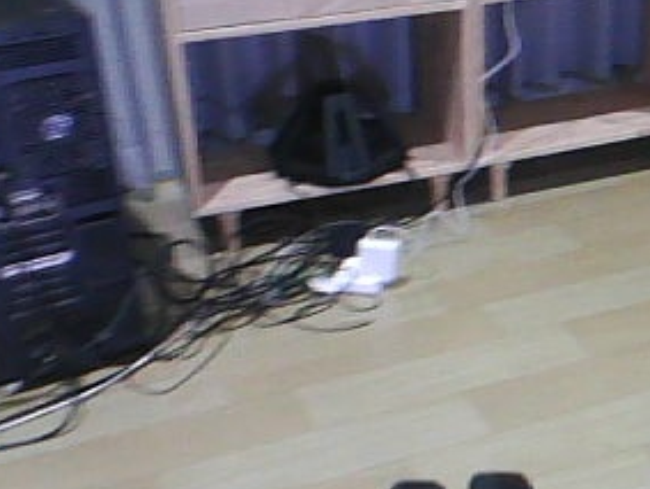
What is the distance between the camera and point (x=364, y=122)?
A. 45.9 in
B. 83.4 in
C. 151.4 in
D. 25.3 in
B.
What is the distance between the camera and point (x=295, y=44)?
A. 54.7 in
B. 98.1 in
B.
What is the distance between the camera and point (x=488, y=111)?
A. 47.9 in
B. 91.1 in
B.
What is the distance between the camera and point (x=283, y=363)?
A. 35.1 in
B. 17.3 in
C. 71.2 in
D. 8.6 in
C.
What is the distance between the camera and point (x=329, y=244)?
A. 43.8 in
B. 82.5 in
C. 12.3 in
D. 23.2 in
B.
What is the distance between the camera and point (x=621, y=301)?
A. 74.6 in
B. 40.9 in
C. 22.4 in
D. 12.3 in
A.
